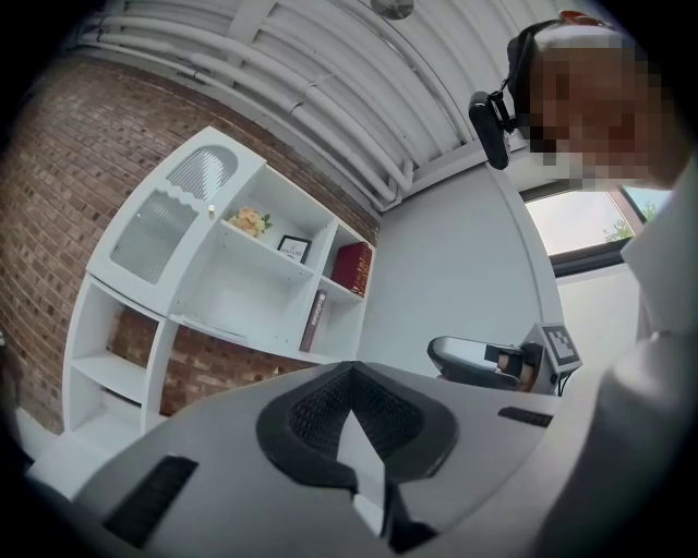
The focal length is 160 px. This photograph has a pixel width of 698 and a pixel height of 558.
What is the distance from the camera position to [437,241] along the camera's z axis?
1042mm

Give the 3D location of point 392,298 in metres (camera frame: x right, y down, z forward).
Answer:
(0.299, 0.133, 1.129)

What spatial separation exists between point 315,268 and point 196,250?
0.416 meters

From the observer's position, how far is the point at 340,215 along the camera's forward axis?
4.072 ft

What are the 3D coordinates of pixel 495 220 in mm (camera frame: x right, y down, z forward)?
(879, -353, 766)

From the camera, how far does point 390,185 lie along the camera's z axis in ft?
4.241

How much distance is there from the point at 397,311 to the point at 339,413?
3.366ft

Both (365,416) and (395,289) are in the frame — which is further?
(395,289)

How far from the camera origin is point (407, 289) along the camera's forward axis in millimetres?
1070

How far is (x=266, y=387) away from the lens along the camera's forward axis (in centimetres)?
6.8

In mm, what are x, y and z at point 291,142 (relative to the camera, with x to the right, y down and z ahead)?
(-450, -1072, 1025)

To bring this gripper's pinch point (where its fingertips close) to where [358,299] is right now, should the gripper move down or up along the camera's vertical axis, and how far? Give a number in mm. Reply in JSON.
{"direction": "down", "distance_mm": 44}

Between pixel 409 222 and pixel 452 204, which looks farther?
pixel 409 222

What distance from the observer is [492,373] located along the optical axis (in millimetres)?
116

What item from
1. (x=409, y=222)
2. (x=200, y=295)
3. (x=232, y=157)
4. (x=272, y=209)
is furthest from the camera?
(x=409, y=222)

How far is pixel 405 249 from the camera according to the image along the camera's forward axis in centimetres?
122.8

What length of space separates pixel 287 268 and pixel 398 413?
649mm

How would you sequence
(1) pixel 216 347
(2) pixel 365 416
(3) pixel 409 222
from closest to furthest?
(2) pixel 365 416, (1) pixel 216 347, (3) pixel 409 222

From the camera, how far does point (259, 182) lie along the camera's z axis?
2.076ft

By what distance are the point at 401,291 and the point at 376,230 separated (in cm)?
71.3

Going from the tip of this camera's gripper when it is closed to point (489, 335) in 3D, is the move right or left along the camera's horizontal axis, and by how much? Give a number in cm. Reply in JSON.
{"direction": "right", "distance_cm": 65.0}

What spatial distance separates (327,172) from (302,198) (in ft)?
2.492

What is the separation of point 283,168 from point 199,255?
0.885 m

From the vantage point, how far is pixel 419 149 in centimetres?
115.0

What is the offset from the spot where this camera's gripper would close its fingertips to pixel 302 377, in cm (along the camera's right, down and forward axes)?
(-3.5, 0.3, -2.6)

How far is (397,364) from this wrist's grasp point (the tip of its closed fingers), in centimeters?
94.2

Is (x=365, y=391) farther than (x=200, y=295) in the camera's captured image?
No
